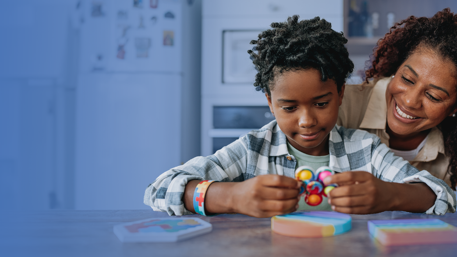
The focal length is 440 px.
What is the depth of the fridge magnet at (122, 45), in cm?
295.1
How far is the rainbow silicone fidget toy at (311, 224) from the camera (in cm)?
76.3
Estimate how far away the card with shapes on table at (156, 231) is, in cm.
75.9
